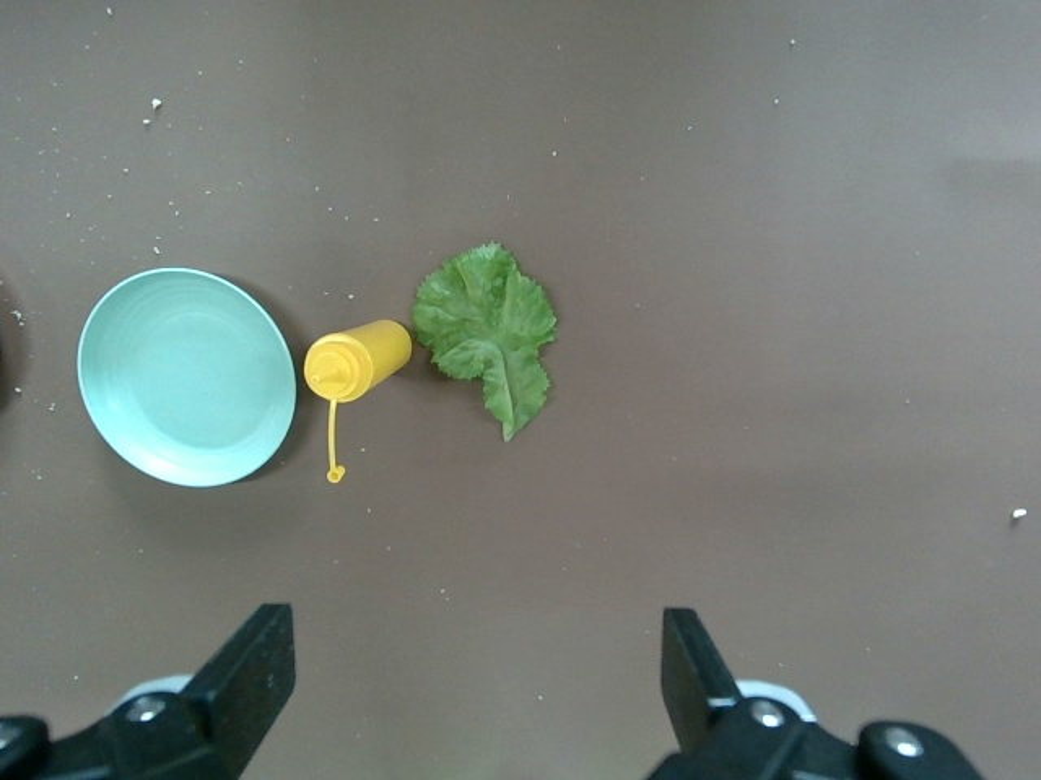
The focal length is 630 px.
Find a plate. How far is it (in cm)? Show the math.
Location: (186, 364)
Edge pixels: (78, 377), (295, 377)
Size in the image = 295 - 78 = 217 px
True size ≈ 19.5 cm
Distance from the camera = focal length · true size / size in the image = 630 · 19.5 / 217 = 56.6 cm
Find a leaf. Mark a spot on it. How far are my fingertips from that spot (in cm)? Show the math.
Where the fingertips would meet: pixel (483, 621), depth ≈ 16.4 cm
Leaf: pixel (485, 317), depth ≈ 55.2 cm
Forward = object depth - fingertip depth = 55.2 - 16.4 = 38.8 cm
Right of the fingertips ≈ -2.4 cm
Down from the fingertips ≈ -12.6 cm
Straight-line distance = √(forward² + right² + down²) = √(38.8² + (-2.4)² + (-12.6)²) = 40.9 cm
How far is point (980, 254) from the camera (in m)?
0.531
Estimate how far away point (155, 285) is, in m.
0.547
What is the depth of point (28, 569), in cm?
63.2
